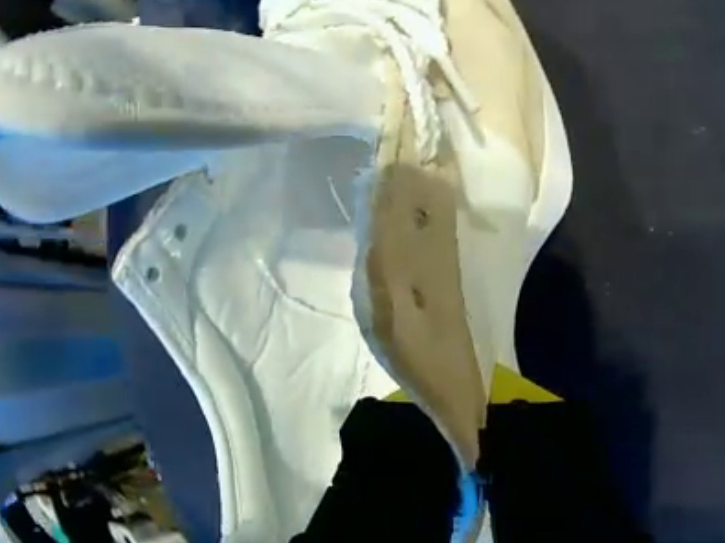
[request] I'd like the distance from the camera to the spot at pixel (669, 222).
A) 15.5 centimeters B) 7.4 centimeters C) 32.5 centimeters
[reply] A
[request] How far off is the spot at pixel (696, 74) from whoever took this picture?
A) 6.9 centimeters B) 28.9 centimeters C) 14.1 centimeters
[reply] C
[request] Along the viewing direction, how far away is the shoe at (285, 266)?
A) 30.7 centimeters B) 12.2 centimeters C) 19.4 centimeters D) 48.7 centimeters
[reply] C
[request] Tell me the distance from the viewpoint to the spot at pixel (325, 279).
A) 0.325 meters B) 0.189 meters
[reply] B
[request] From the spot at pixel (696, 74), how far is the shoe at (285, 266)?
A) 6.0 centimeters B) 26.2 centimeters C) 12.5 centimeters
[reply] B
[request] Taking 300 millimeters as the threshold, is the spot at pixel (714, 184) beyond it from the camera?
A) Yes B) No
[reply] B
